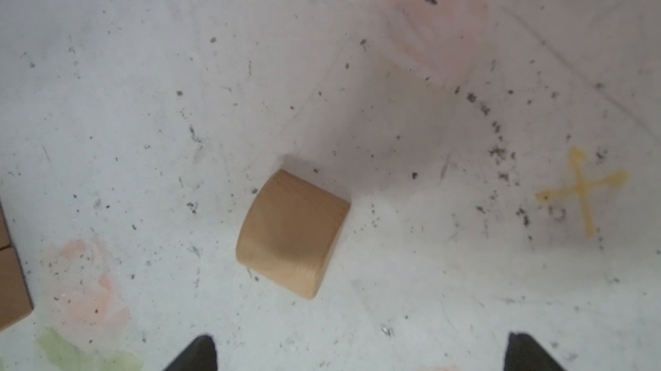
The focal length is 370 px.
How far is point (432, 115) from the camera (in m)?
0.12
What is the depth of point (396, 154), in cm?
12.5
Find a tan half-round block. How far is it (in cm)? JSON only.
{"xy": [296, 216], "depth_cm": 12.0}
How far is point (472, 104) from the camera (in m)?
0.12
